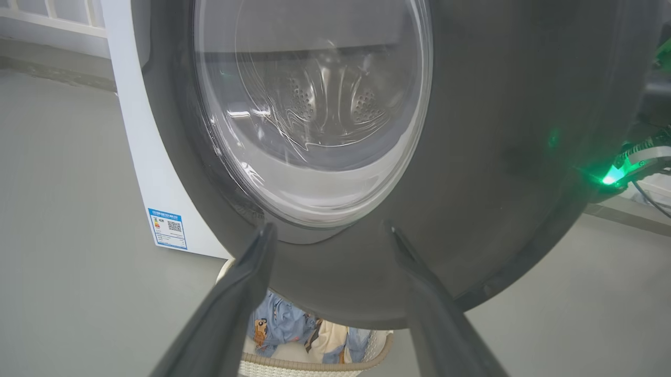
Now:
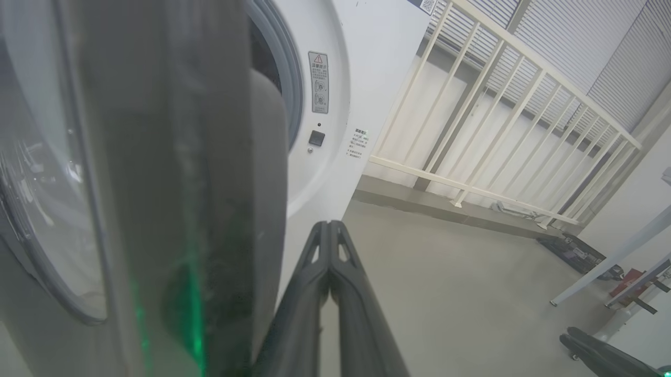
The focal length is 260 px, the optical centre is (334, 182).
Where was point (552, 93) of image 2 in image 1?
out of view
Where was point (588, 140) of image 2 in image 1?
out of view
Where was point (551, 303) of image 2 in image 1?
out of view
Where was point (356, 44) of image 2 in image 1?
out of view
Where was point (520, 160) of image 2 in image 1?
out of view
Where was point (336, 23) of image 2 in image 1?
out of view
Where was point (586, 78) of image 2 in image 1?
out of view
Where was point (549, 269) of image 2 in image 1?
out of view
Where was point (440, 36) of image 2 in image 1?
out of view
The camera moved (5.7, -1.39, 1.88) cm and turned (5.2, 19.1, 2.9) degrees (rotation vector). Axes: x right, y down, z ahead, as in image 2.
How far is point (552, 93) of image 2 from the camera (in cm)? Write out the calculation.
Same point in image 1: out of view, so can't triangulate
Depth ≈ 131.7 cm
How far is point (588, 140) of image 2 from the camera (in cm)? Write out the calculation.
Same point in image 1: out of view, so can't triangulate
Depth ≈ 153.0 cm
